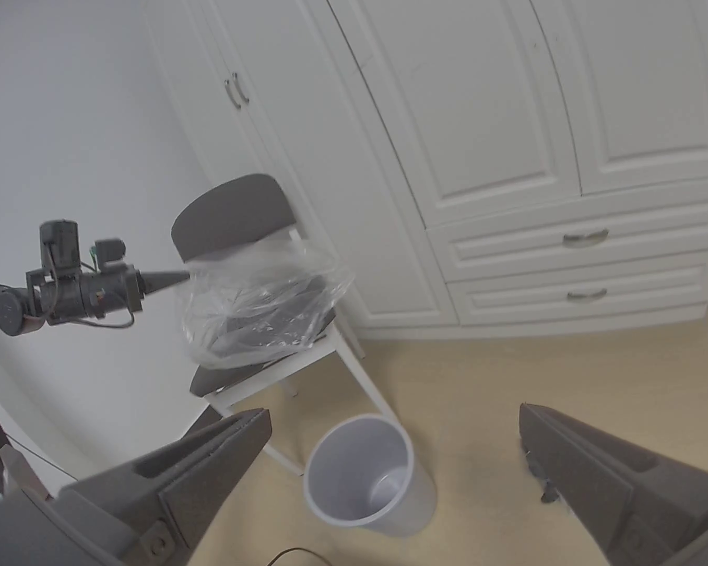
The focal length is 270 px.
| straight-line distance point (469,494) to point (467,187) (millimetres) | 719 |
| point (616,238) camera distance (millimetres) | 450 |
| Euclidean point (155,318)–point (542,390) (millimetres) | 1393 |
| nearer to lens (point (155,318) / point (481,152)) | point (481,152) |
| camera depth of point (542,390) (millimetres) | 592 |
